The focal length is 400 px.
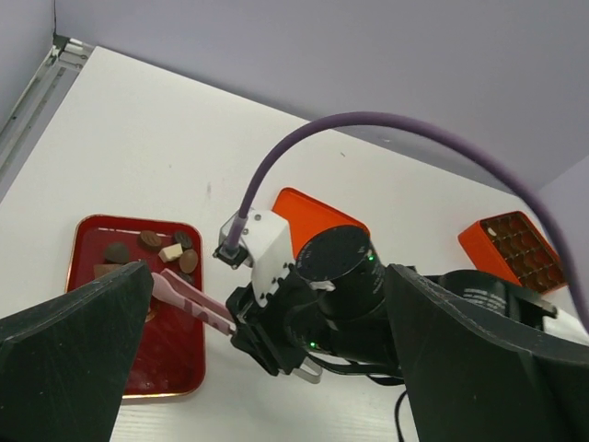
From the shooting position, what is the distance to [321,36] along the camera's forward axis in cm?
74.7

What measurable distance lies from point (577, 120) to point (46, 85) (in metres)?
1.095

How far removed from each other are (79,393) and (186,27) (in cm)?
76.7

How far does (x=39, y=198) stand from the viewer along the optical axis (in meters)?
0.540

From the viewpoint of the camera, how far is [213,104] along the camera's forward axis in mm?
784

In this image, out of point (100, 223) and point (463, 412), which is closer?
point (463, 412)

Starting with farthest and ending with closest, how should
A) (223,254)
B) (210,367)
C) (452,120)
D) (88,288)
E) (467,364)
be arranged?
(452,120) → (210,367) → (223,254) → (88,288) → (467,364)

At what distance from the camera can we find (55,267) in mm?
495

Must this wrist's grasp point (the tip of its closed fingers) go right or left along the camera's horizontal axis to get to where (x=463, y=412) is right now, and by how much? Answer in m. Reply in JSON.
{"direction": "right", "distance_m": 0.046}

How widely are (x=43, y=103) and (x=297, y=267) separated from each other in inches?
24.49

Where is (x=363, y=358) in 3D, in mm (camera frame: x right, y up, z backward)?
(52, -104, -303)

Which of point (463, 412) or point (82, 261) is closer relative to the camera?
point (463, 412)

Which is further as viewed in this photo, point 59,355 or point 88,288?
point 88,288

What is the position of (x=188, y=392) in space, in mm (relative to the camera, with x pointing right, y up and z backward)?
(-126, -202, -462)

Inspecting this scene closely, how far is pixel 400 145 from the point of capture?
967mm

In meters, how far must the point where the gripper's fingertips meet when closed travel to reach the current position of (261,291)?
0.197

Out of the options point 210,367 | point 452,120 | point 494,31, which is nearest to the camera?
point 210,367

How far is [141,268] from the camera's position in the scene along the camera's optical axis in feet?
0.451

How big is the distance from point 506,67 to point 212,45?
58.1cm

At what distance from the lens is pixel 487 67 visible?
80.3 centimetres

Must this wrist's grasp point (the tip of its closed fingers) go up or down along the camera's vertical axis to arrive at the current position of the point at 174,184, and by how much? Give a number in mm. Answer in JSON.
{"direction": "up", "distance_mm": 77}

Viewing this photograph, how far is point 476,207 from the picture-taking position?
37.57 inches

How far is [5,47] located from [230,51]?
369mm

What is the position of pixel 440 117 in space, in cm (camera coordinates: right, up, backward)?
(32.5, 23.1, -90.2)

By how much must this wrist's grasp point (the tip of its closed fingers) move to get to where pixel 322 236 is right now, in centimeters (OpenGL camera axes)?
(3.0, 0.7, -14.0)

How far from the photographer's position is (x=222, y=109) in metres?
0.789

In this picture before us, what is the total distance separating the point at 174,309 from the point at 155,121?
0.357 meters
